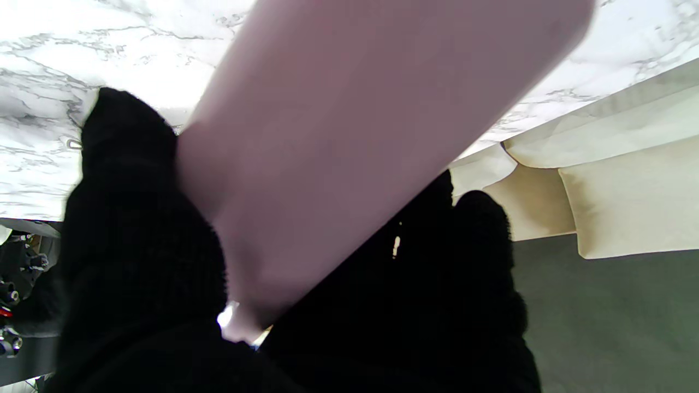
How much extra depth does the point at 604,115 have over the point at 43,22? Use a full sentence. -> The camera's distance to the point at 604,115 is greater than its distance to the point at 43,22 by 0.221 m.
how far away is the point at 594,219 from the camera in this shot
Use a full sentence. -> Relative to the camera, the point at 594,219 sits at a depth of 0.442 m.
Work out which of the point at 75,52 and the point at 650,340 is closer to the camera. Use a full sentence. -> Of the point at 75,52 and the point at 650,340, the camera is closer to the point at 75,52.
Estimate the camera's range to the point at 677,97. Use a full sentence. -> The point at 677,97 has a depth from the camera of 0.369 m.
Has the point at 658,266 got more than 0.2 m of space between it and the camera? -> yes
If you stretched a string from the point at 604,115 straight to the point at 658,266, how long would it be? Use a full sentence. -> The real-world distance between the point at 604,115 and the point at 658,266 is approximately 0.219 m.
